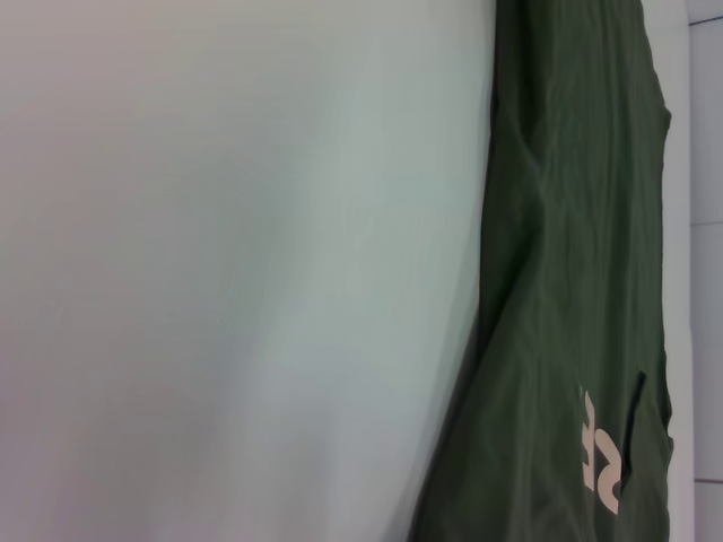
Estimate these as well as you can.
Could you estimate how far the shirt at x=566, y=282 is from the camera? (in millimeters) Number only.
369
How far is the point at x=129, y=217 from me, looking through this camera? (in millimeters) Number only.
126
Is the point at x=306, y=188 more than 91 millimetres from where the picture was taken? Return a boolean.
true
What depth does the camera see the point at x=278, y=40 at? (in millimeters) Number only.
169
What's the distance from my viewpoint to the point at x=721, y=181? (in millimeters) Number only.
1057
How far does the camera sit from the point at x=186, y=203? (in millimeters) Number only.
138
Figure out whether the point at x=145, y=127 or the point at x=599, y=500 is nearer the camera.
point at x=145, y=127
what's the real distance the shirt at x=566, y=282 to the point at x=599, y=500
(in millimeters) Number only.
141
